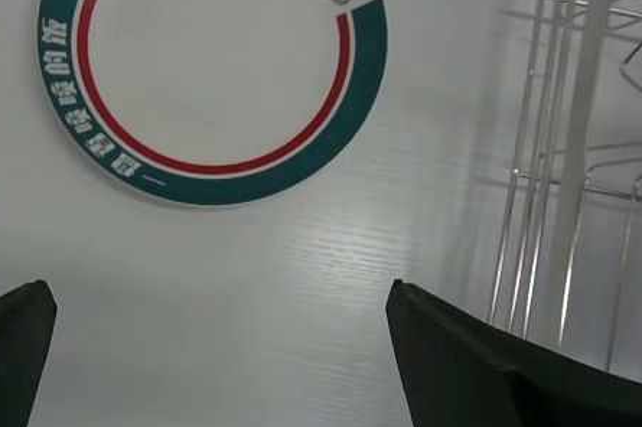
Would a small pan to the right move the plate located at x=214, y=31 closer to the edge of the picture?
yes
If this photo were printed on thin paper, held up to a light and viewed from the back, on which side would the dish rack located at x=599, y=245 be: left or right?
left
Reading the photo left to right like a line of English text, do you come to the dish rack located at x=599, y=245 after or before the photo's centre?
after
